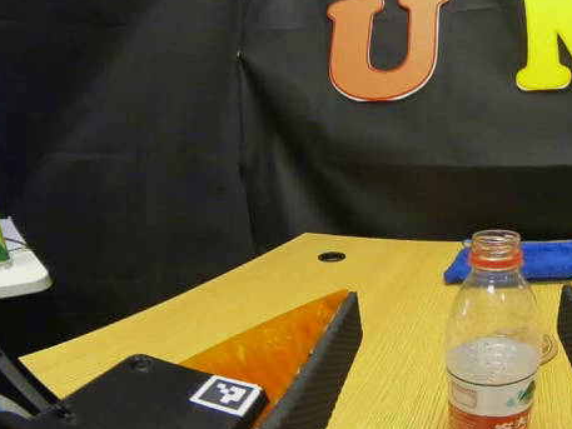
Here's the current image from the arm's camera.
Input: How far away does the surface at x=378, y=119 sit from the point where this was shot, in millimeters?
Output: approx. 705 mm
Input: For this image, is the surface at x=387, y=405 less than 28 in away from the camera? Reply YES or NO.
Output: YES
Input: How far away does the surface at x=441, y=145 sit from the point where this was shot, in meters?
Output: approx. 0.637 m
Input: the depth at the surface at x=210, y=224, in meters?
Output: approx. 0.934 m
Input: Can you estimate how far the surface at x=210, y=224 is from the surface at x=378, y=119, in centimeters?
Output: approx. 47.6 cm
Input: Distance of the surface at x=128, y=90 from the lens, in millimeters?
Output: approx. 799 mm
